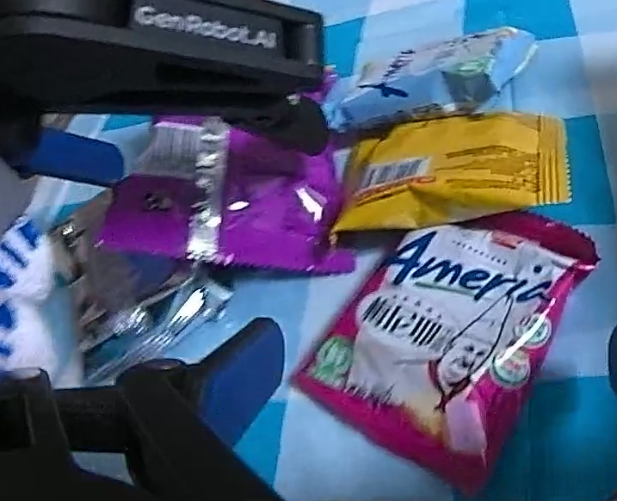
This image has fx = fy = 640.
Prompt: If I'm looking through this camera, how far away is the pink packet at column 453, row 331?
Response: From the viewpoint of this photo, the pink packet at column 453, row 331 is 18.0 cm away.

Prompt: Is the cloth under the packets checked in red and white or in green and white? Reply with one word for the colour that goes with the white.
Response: Blue

Prompt: camera to the spot at column 534, row 67 distance pls
Response: From the lens, the spot at column 534, row 67 is about 25.7 cm away.

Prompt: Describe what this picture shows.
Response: Several shiny, colourful packets lie on a blue and white checked cloth, with parts of a black and blue gripper in front of them.

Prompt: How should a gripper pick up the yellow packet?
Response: Pinch it gently by its crimped end so the wrapper doesn't tear and the contents aren't crushed.

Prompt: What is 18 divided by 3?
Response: It is six.

Prompt: depth of the purple packet at column 248, row 213
Response: Looking through the camera, the purple packet at column 248, row 213 is about 22.9 cm away.

